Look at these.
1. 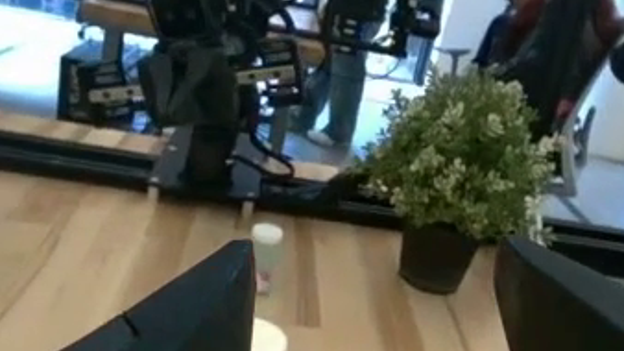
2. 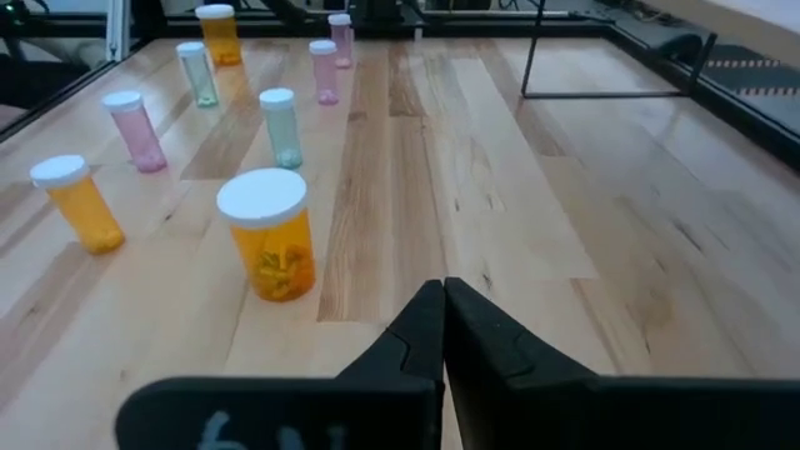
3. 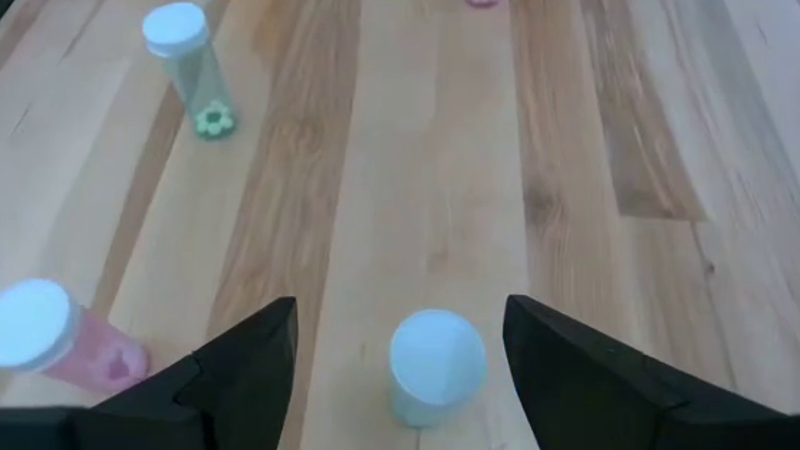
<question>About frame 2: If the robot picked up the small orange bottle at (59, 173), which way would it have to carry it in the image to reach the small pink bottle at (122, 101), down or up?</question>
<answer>up</answer>
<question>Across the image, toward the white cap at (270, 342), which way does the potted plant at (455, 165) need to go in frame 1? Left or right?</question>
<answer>left</answer>
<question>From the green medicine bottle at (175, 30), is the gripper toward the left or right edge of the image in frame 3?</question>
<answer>right</answer>
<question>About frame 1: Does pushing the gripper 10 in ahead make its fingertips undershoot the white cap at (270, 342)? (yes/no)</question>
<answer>no</answer>
